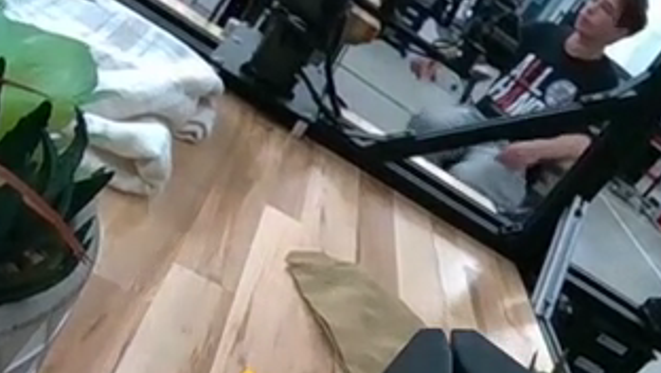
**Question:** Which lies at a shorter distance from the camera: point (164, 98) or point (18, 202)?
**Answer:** Point (18, 202).

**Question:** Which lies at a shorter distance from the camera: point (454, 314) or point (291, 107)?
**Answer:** Point (454, 314).

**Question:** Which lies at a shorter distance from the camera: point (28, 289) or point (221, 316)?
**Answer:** Point (28, 289).

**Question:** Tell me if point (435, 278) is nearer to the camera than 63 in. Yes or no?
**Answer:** Yes.

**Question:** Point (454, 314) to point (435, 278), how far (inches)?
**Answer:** 2.1 in.

